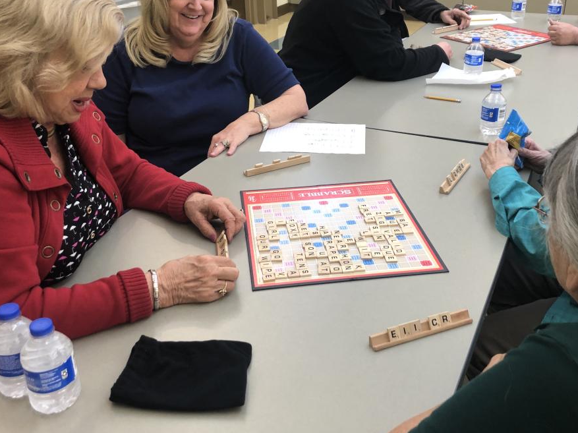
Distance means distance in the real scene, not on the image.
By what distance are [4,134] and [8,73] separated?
0.11 m

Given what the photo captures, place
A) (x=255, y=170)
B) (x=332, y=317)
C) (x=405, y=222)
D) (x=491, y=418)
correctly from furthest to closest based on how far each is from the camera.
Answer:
(x=255, y=170), (x=405, y=222), (x=332, y=317), (x=491, y=418)

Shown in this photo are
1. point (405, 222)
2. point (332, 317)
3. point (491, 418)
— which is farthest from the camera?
point (405, 222)

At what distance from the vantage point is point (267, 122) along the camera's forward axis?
1950 mm

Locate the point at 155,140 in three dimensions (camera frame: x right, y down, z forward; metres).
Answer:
(-0.46, -0.26, 2.04)

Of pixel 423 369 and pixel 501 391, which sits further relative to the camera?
pixel 423 369

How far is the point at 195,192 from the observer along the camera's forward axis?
1.46 metres

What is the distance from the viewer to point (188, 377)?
96 centimetres

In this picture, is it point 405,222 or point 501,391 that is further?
point 405,222

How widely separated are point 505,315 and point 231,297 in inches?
32.2

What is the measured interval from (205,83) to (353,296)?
1.13m

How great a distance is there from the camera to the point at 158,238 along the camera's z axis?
1.39 meters

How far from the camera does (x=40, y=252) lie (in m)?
1.18

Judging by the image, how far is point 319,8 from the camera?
7.75 ft

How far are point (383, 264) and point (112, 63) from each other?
4.05 ft

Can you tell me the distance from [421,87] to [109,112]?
121 cm

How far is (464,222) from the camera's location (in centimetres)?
139

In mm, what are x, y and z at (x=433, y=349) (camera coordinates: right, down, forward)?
(251, 230, 1021)

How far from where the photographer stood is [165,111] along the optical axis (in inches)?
77.3

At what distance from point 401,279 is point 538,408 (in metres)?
0.58

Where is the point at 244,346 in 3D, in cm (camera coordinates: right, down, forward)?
(-8, 22, 103)

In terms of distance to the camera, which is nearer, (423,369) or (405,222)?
(423,369)

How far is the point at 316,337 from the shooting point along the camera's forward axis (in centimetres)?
106
